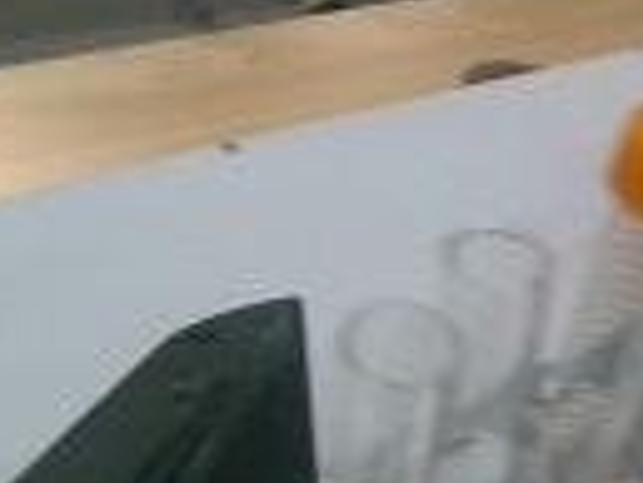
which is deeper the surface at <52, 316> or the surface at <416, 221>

the surface at <416, 221>

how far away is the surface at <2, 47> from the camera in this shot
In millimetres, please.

around 1788 mm

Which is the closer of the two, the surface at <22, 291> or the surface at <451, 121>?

the surface at <22, 291>

